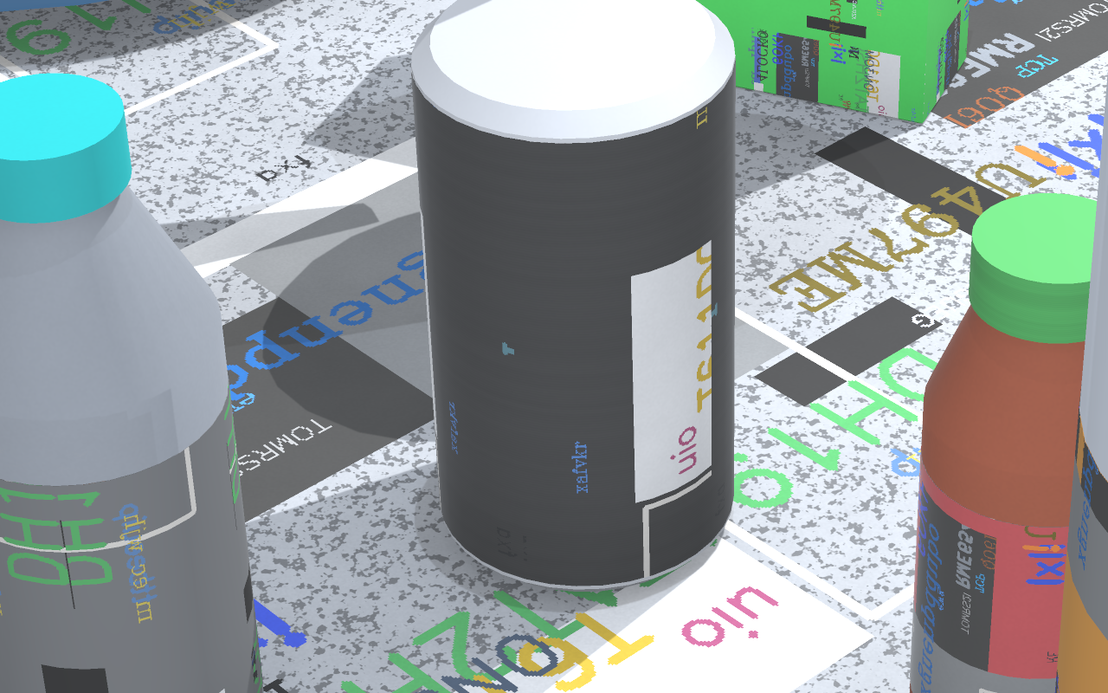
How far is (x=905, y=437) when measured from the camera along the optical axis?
715 millimetres

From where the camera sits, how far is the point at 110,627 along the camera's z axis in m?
0.581

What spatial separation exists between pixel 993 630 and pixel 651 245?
0.103 metres

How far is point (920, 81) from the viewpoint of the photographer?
82.0cm

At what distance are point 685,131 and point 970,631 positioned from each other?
0.113m

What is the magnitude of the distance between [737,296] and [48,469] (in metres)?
0.249

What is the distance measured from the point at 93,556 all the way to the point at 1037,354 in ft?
0.581

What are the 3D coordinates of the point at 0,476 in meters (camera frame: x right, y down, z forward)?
(-0.101, 0.024, 0.563)

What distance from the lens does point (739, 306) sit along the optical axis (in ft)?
2.496

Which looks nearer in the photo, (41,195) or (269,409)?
(41,195)

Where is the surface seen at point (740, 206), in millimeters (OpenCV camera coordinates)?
(48, -36, 798)

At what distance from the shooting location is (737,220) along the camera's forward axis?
0.792 metres

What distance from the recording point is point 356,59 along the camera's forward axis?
866mm

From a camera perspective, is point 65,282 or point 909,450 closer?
point 65,282

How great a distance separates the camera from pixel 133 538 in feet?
1.875

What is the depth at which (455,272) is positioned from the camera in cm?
63.4

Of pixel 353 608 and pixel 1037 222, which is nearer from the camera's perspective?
pixel 1037 222

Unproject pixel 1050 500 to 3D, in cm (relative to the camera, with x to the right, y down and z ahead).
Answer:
(9.1, 2.8, 56.8)

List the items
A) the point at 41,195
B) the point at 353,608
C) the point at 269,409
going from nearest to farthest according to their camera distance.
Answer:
the point at 41,195 < the point at 353,608 < the point at 269,409

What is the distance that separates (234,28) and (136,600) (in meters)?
0.333

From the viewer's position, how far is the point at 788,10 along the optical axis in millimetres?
825

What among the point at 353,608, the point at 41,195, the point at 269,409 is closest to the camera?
the point at 41,195

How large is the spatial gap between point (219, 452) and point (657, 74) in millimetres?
116
